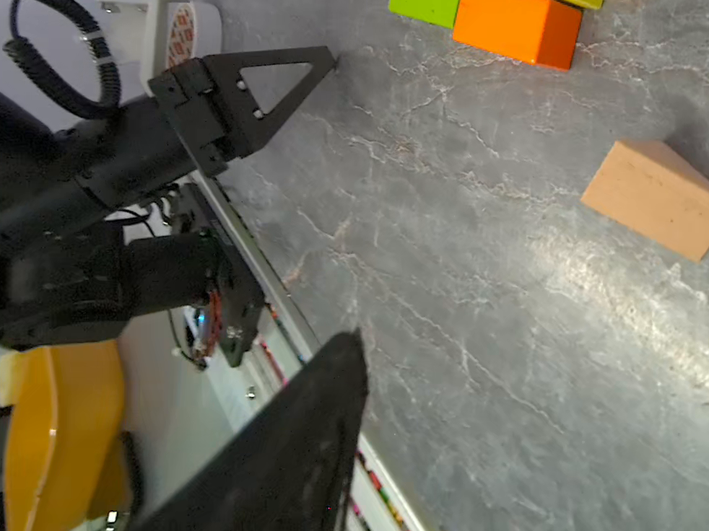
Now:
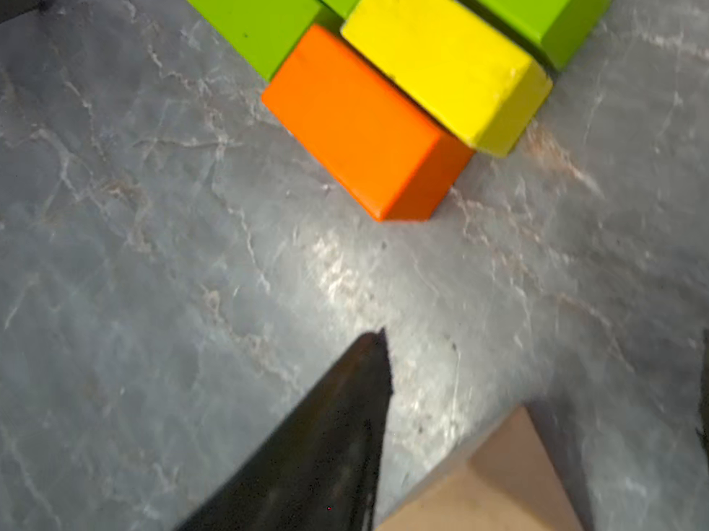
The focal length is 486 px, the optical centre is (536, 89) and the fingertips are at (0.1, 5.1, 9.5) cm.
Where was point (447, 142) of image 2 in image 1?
[555, 4]
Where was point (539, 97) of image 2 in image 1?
out of view
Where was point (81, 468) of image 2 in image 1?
[439, 295]
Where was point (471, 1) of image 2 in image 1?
out of view
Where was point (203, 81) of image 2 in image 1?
[421, 64]
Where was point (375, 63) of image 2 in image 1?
out of view
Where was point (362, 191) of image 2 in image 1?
[521, 54]
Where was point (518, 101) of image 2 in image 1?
out of view
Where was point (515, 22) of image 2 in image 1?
out of view
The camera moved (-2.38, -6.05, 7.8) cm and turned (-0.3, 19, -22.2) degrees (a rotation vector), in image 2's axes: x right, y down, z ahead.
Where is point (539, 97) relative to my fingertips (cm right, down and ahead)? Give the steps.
In image 1: out of view, so can't triangulate
Estimated depth ≈ 15.5 cm
Right of the camera = (x − centre x) × depth / focal length = (539 − 536) × 15.5 / 486 = 0.1 cm
Down from the camera = (y − centre y) × depth / focal length = (97 − 89) × 15.5 / 486 = 0.3 cm
From the fingertips = (right, down, depth) − fingertips = (0.1, 0.3, 15.5) − (0.1, 5.1, 9.5) = (0.0, -4.8, 6.0) cm
Between the fingers? no
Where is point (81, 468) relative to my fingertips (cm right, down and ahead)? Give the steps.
In image 1: (439, 295)
Lens distortion: small
With the camera's turn undone = (439, 295) rotated by (0.3, -19, 22.2) degrees = (169, 231)
Parallax in y = 231 − 468 = -237 px
Pixels from centre = 231 − 89 = 142 px
Depth = (focal length × move down − pixels from centre × move ahead) / parallax = (486 × (-6.05) − 142 × 7.8) / (-237) = (-2940.3 − 1107.6) / (-237) = -4047.9 / (-237) = 17.1 cm
Right of the camera ≈ -16.0 cm
Down from the camera ≈ 12.5 cm
From the fingertips = (right, down, depth) − fingertips = (-16.0, 12.5, 17.1) − (0.1, 5.1, 9.5) = (-16.1, 7.4, 7.6) cm
Between the fingers? no
